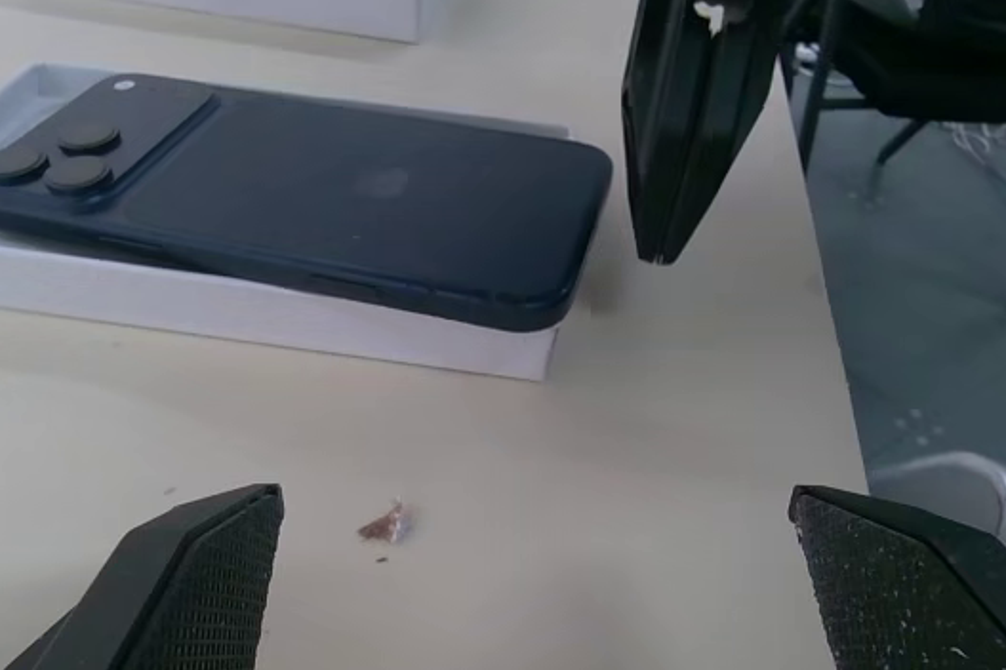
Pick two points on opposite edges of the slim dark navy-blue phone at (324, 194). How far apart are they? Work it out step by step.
True size ≈ 15.6 cm
Opposite edges: (19, 137), (588, 245)
Size in pixels = sqrt((588 - 19)^2 + (245 - 137)^2) = 579 px
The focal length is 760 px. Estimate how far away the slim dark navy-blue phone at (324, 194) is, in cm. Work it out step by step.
Distance = focal length * true size / size in pixels = 760 * 15.6 / 579 = 20.5 cm
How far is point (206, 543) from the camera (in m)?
0.075
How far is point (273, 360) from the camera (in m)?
0.193
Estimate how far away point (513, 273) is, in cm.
17.3
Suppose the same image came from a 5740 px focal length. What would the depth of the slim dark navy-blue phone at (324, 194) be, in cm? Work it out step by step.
Distance = focal length * true size / size in pixels = 5740 * 15.6 / 579 = 154.7 cm
